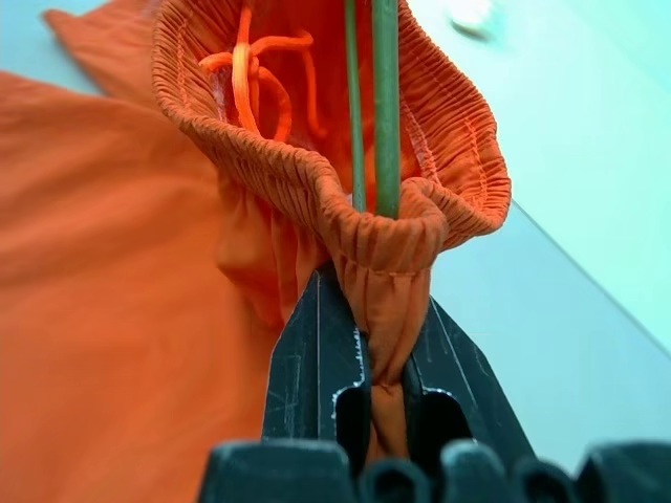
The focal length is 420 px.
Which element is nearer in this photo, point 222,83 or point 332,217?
point 332,217

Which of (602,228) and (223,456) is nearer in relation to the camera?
(223,456)

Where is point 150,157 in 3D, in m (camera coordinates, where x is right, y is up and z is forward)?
(-0.104, 0.053, 0.242)

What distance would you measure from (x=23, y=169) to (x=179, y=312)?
0.372 ft

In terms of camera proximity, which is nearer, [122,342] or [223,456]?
[223,456]

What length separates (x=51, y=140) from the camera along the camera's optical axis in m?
0.228

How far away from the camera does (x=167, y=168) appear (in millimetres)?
243

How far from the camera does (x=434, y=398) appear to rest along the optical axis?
0.060m

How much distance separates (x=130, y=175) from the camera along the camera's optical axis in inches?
9.24

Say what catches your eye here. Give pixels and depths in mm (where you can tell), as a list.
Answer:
- green wire (385, 105)
- waistband (379, 253): 64 mm

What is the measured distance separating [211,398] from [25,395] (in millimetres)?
75

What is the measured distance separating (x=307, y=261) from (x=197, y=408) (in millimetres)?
127

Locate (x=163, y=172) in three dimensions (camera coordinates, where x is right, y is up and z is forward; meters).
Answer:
(-0.097, 0.045, 0.242)

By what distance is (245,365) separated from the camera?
0.206 meters

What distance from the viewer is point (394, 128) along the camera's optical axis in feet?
0.242

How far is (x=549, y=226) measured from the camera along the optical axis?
0.350 meters

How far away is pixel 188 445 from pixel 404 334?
0.508 ft

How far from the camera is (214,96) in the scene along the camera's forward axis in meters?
0.121
